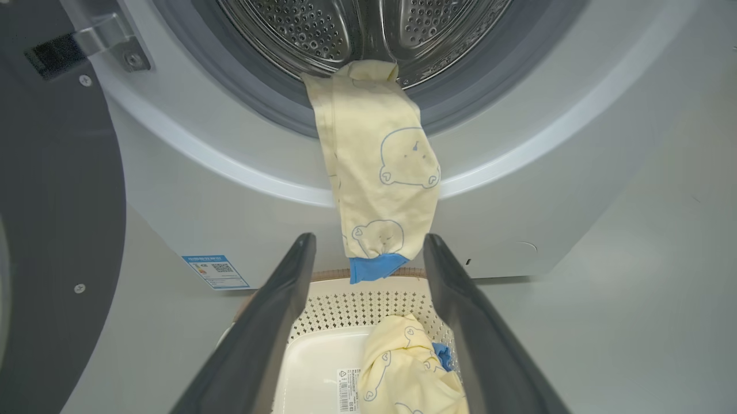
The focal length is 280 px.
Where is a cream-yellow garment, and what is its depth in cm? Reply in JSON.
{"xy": [382, 165], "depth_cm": 26.1}
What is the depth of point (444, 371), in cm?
33.4
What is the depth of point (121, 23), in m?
0.188
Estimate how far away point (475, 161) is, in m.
0.291
